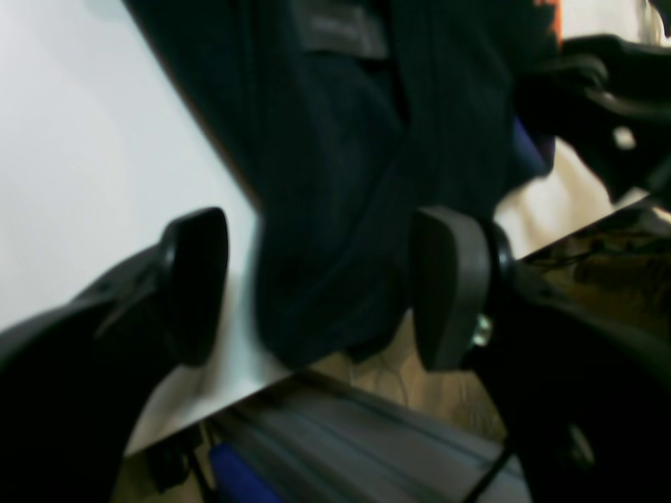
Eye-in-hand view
- Distance of the surface at (302, 198) from the lens? A rough figure will do. Say it as you would aloud.
- Nineteen centimetres.
- What is the direct line distance between the surface at (511, 215) and the surface at (281, 165)? A rough figure will do. Say it as you would aloud.
- Twenty-one centimetres.
- Compare the depth of the surface at (511, 215) and the surface at (281, 165). Which is farther?
- The surface at (511, 215).
- what is distance of the surface at (270, 55) to the camera
A rough figure will do. Say it as you would aloud.
- Eighteen centimetres.
- Between the surface at (302, 198) and the surface at (464, 68), how far is it? A rough figure will do. Say it as you would aloud.
- Fifteen centimetres.
